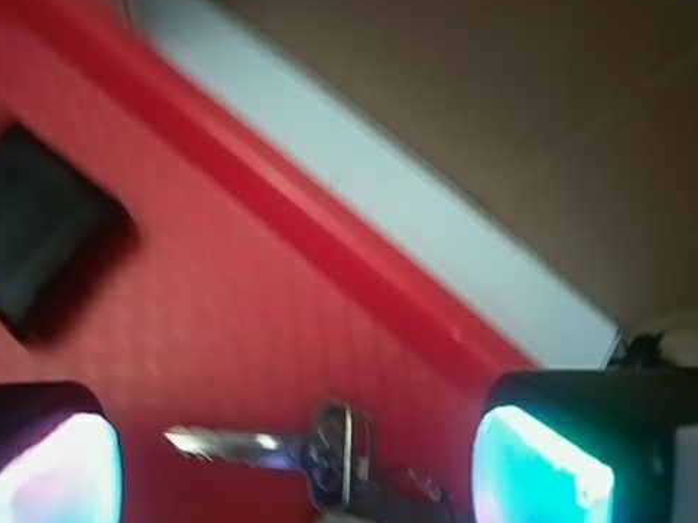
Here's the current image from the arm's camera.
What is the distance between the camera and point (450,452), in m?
Approximately 0.149 m.
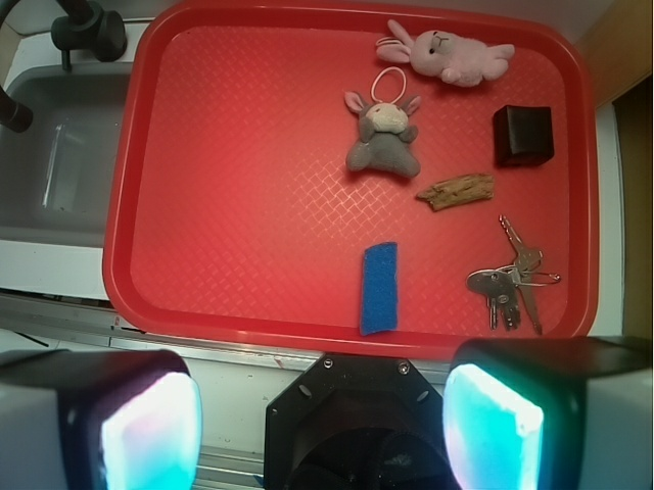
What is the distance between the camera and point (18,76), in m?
Approximately 0.307 m.
